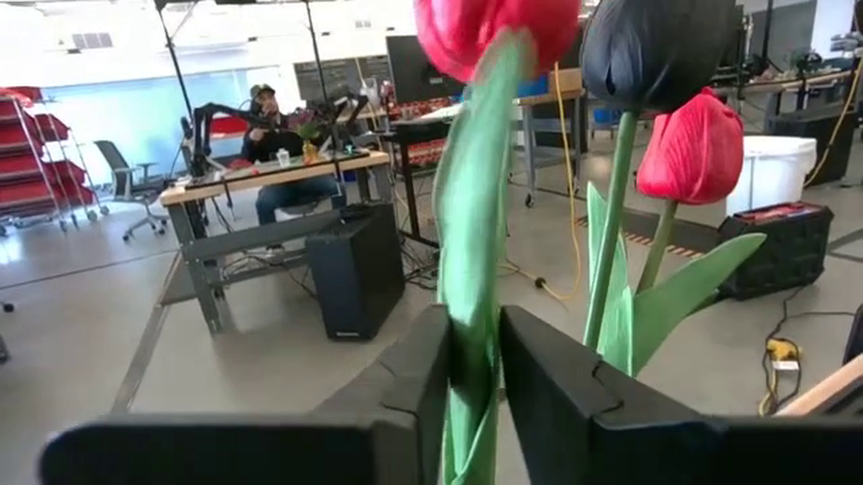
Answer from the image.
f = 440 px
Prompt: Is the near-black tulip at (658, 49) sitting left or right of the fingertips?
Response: Right, as far as I can tell.

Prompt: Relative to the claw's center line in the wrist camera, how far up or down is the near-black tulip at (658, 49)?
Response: Offset is 6.6 centimeters up.

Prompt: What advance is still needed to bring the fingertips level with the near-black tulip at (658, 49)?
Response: Estimated 3.4 centimeters.

